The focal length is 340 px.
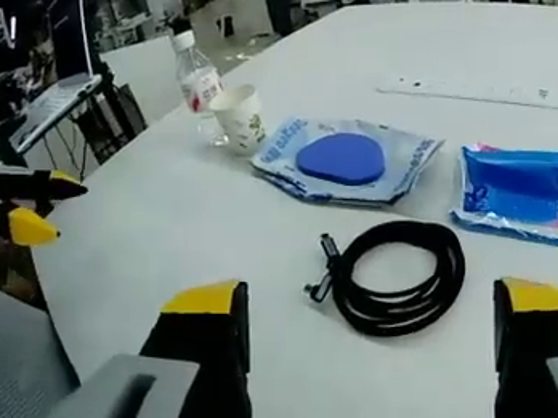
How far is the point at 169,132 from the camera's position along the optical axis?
2.080 feet

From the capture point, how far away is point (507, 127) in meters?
0.320

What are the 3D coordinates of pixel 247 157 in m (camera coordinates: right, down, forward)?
(-0.044, -0.069, 0.464)

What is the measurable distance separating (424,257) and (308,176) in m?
0.167

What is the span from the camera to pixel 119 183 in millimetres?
550

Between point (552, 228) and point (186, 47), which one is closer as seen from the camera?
point (552, 228)

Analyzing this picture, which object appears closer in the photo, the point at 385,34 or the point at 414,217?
the point at 414,217

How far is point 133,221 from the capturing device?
1.464 feet

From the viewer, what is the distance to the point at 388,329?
0.223 metres

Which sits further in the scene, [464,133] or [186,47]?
[186,47]

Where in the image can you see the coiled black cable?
[396,274]

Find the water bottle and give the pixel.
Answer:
(191, 82)

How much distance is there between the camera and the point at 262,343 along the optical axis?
25.7cm

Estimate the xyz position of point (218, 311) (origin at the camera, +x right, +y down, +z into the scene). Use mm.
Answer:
(-19, 30, 97)

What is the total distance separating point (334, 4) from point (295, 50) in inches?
90.47

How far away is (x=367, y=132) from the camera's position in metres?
0.387

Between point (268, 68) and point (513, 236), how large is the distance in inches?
25.27

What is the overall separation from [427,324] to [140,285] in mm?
288

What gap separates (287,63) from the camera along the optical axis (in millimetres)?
708
